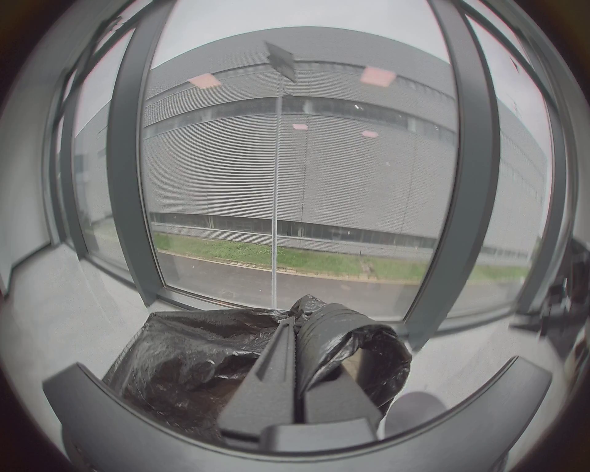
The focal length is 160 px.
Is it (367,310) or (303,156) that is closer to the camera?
(303,156)

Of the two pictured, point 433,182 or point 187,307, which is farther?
point 187,307

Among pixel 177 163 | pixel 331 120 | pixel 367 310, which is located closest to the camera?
pixel 331 120

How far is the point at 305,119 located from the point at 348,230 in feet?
1.351

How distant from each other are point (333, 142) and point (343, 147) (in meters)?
0.037

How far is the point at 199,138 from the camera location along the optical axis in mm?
488

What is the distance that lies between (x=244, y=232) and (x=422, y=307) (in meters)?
0.856

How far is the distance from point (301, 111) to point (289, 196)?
0.954 ft

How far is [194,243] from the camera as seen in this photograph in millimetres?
664

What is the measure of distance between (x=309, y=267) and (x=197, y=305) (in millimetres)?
623

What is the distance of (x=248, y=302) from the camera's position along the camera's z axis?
76.6cm

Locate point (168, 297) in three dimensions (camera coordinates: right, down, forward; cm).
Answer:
(-72.3, 34.1, 73.0)

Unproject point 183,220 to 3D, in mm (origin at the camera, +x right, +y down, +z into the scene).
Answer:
(-503, -77, 627)

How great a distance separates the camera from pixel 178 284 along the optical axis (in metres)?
0.790

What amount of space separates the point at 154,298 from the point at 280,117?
3.695ft

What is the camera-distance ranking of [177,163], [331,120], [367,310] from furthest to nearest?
[367,310] → [177,163] → [331,120]

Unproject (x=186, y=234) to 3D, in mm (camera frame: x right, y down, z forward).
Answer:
(-506, -16, 652)

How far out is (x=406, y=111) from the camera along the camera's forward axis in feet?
1.246

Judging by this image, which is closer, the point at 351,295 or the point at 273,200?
the point at 273,200

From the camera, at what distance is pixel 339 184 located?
20.25 inches

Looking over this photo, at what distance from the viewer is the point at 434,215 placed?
1.660ft

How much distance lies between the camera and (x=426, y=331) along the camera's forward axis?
1.704 feet

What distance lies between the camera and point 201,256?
2.258 ft
